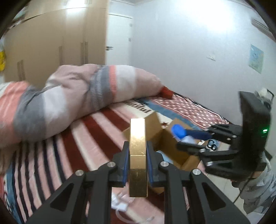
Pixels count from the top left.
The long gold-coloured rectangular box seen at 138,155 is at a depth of 10.4 centimetres.
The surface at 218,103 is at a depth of 148.4 centimetres.
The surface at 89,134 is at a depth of 48.0 centimetres.
